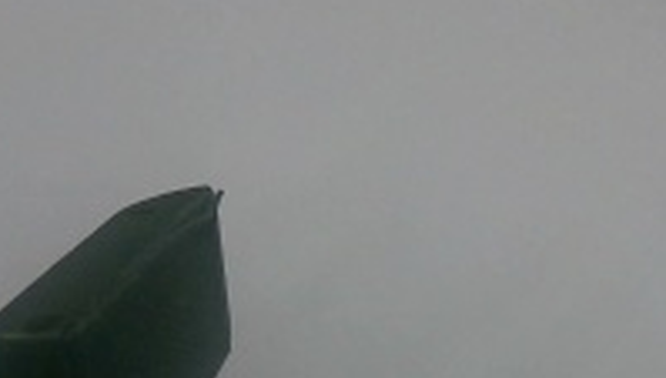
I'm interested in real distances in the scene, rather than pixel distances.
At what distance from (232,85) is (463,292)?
111 mm

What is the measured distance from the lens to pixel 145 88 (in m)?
0.252

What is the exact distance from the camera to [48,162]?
0.226 m

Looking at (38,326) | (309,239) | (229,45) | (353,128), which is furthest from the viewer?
(229,45)

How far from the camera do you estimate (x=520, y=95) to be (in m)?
0.255

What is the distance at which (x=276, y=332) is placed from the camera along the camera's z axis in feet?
0.603

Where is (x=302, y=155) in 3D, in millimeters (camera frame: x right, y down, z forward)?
(-8, -10, 230)

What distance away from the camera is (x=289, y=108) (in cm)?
24.7

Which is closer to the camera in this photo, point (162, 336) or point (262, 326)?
point (162, 336)

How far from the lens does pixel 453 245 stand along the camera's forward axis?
0.671 feet

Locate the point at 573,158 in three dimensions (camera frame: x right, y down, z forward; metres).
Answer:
(0.079, -0.010, 0.232)

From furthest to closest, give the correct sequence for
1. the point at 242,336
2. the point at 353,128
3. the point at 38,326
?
the point at 353,128
the point at 242,336
the point at 38,326

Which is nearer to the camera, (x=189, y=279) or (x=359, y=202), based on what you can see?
(x=189, y=279)

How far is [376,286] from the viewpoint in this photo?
0.637 feet

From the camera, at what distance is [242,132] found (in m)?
0.237

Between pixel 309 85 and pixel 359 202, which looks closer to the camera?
pixel 359 202

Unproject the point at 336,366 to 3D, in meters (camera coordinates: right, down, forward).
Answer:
(0.001, 0.043, 0.176)

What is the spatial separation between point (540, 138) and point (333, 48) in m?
0.083

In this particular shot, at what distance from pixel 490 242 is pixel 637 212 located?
2.00 inches

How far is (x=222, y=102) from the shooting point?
0.247 m

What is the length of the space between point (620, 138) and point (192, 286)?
0.188 metres

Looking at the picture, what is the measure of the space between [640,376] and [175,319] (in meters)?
0.131
